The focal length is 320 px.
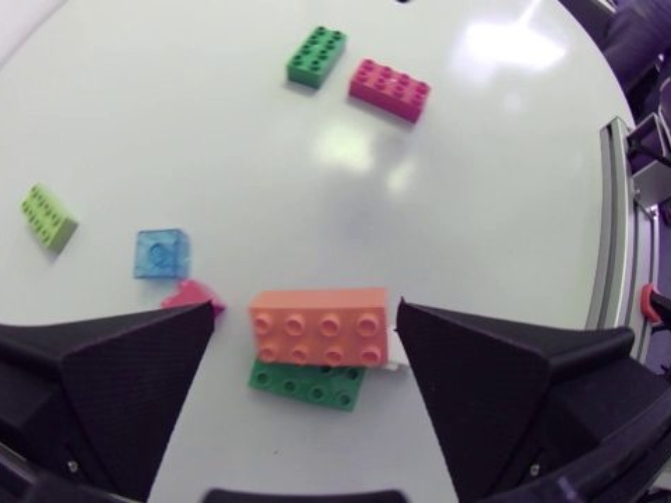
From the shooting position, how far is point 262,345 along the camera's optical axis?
0.148 metres

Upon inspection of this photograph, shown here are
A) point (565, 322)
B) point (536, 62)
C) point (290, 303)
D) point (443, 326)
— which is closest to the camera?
point (443, 326)

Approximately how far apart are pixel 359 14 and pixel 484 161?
20.5 cm

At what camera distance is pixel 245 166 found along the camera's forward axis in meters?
0.218

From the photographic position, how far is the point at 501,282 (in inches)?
8.51

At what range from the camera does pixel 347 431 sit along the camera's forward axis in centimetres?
18.3

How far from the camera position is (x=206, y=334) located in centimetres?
10.6

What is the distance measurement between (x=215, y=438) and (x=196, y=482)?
4.4 centimetres

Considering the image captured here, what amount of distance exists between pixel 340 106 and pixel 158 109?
0.519 feet

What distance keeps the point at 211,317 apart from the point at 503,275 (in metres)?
0.204

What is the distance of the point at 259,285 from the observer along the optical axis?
0.200 m

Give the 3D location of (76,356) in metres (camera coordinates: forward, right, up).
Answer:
(0.042, -0.047, -0.021)

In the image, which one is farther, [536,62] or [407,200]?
[536,62]

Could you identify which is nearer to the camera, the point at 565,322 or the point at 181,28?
the point at 565,322

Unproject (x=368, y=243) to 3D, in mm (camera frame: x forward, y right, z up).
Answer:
(213, 22, 5)

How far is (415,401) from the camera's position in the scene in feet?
0.629

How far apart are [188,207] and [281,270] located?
8.2 cm

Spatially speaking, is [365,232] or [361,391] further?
[365,232]

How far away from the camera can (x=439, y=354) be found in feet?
0.277

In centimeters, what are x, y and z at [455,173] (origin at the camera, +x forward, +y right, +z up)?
(23.3, 9.5, 5.9)

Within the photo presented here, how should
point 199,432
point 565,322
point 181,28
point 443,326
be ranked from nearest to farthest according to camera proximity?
point 443,326
point 199,432
point 565,322
point 181,28

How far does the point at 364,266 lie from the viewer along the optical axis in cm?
21.0

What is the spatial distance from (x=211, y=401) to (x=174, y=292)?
0.254ft
